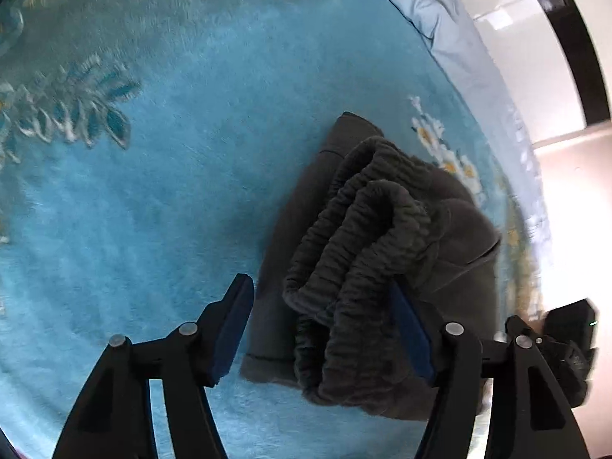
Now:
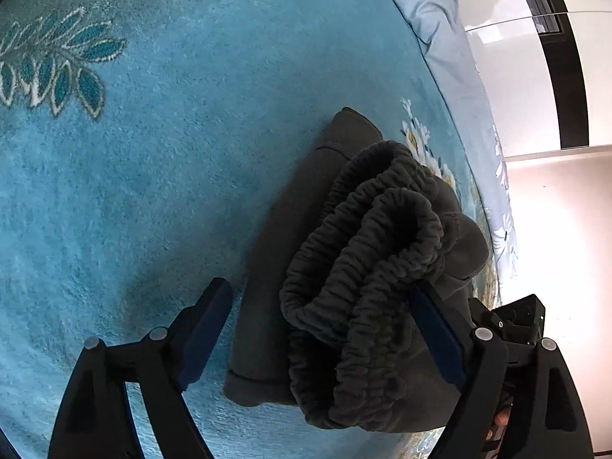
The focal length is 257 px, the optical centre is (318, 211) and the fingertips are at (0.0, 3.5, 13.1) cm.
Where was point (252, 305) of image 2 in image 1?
[264, 293]
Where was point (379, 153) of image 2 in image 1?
[368, 150]
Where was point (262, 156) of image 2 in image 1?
[269, 164]
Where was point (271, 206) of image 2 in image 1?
[280, 207]
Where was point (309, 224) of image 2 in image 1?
[311, 219]
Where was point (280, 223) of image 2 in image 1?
[288, 221]
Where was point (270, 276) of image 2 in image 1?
[279, 267]
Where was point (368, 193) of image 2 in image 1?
[354, 187]
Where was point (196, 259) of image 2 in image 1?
[215, 255]
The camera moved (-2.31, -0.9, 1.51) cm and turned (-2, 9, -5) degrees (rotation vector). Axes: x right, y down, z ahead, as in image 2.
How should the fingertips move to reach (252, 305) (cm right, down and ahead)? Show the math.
Match in image 1: (264, 293)
Lens distortion: small
Corrected for the turn = (264, 293) rotated by (2, -9, 5) degrees = (214, 280)
Disparity in x = 214 - 252 = -38 px
Pixels from centre = 214 - 318 = -104 px
Depth = (focal length * move right - pixels from centre * move ahead) / disparity = (257 * (-2.31) - (-104) * 1.51) / (-38) = (-593.67 - (-157.04)) / (-38) = -436.63 / (-38) = 11.5 cm
Right of the camera ≈ -3.2 cm
Down from the camera ≈ 4.6 cm
Offset = (right, down, depth) - fingertips = (-3.2, 4.6, 11.5) - (0.0, 3.5, 13.1) = (-3.2, 1.1, -1.6) cm
If I closed now, would that point be between the fingertips? maybe
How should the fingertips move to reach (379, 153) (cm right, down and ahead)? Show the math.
Match in image 1: (368, 150)
Lens distortion: small
Corrected for the turn = (368, 150) rotated by (2, -9, 5) degrees = (333, 145)
Disparity in x = 333 - 379 = -46 px
Pixels from centre = 333 - 318 = 15 px
Depth = (focal length * move right - pixels from centre * move ahead) / disparity = (257 * (-2.31) - 15 * 1.51) / (-46) = (-593.67 - 22.65) / (-46) = -616.32 / (-46) = 13.4 cm
Right of the camera = (x - centre x) * depth / focal length = (379 - 318) * 13.4 / 257 = 3.2 cm
Down from the camera = (y - centre y) * depth / focal length = (153 - 211) * 13.4 / 257 = -3.0 cm
Offset = (right, down, depth) - fingertips = (3.2, -3.0, 13.4) - (0.0, 3.5, 13.1) = (3.2, -6.5, 0.3) cm
If I closed now, would that point be between the fingertips? no
